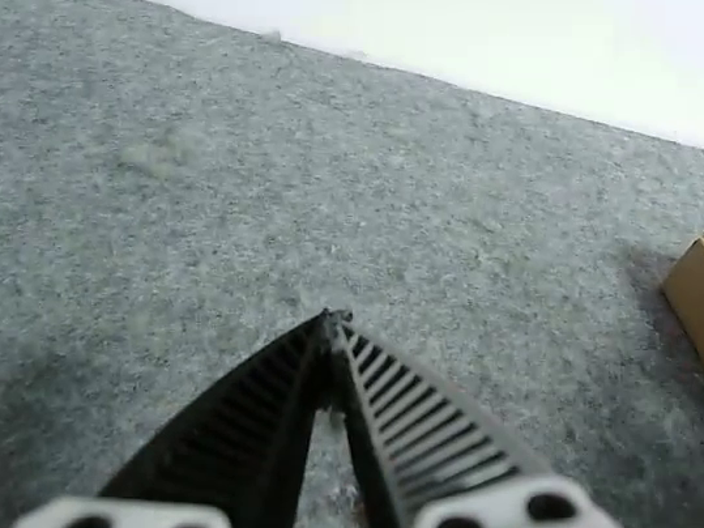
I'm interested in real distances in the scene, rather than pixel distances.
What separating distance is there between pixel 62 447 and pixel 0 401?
0.027 m

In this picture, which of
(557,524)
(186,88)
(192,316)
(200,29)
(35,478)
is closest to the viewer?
(557,524)

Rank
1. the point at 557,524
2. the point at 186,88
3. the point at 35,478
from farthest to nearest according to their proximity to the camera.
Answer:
the point at 186,88 → the point at 35,478 → the point at 557,524

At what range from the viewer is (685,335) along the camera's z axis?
0.302 m

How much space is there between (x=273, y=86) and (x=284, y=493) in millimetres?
305

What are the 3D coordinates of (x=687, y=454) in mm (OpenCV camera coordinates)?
(143, 81, 252)

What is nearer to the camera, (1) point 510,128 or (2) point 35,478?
(2) point 35,478

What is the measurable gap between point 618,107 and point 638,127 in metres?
0.023

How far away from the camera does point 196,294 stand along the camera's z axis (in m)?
0.245

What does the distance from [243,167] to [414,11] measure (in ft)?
0.639

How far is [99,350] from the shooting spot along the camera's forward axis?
0.716 feet

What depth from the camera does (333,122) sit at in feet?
1.153

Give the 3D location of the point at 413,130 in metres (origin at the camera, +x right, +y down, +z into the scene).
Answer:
(0.039, -0.084, 0.367)

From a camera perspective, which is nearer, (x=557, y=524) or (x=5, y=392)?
(x=557, y=524)

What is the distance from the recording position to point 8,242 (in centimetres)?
23.9

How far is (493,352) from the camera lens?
264 mm

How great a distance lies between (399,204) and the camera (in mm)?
316

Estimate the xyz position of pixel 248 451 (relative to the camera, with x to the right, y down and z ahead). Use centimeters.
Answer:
(-1.6, 2.9, 9.2)

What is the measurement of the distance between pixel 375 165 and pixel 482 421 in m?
0.253

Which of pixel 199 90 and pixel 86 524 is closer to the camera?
pixel 86 524

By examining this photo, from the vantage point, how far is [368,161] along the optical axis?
0.335 m

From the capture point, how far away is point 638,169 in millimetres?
404

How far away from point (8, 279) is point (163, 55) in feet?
0.592
